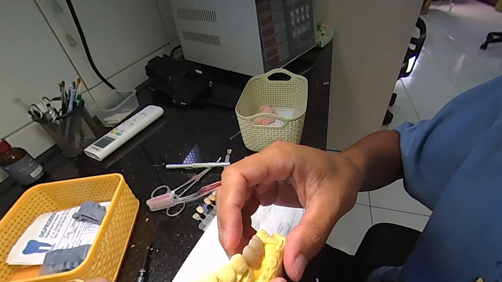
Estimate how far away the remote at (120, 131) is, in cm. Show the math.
Edge pixels: (89, 157), (160, 106)
Real size ~ 18.7 cm
Size in the image = sqrt((160 - 89)**2 + (157 - 106)**2) = 87 px
Focal length ~ 220 px
Depth = focal length * real size / size in the image = 220 * 18.7 / 87 = 47.3 cm
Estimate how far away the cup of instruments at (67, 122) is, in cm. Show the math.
Edge pixels: (42, 98), (82, 151)
Real size ~ 13.8 cm
Size in the image = sqrt((82 - 42)**2 + (151 - 98)**2) = 66 px
Depth = focal length * real size / size in the image = 220 * 13.8 / 66 = 46.0 cm
